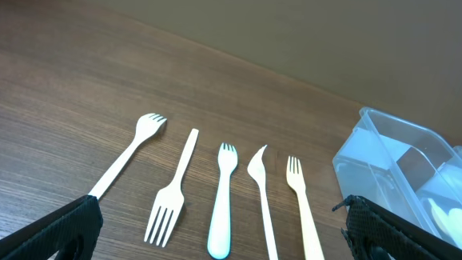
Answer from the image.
[request] Which way, and how far, should the hand shift sideways to be centered on the white plastic fork at (x=169, y=202) (millimeters)? Reply in plain English.
[reply] Roughly 57 millimetres to the left for the white plastic fork at (x=169, y=202).
[request] How far is the white plastic fork at (x=169, y=202) beyond where the jaws currently end, along the gripper axis (millimeters)? Tell me briefly.
[reply] 127 millimetres in the pointing direction.
